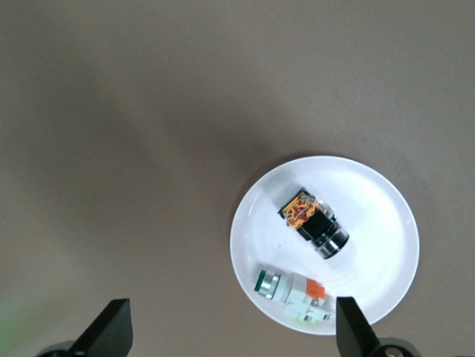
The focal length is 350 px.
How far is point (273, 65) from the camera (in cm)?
34.3
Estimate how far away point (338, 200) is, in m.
0.35
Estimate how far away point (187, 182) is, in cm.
37.4
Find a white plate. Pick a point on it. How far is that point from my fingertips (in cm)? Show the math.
Where the fingertips would meet: pixel (233, 303), depth ≈ 16.4 cm
White plate: pixel (373, 270), depth ≈ 35.0 cm
Forward = object depth − fingertip depth = 35.0 − 16.4 = 18.6 cm
Right of the fingertips ≈ 12.9 cm
Down from the fingertips ≈ 3.5 cm
Distance = √(forward² + right² + down²) = √(18.6² + 12.9² + 3.5²) = 22.9 cm
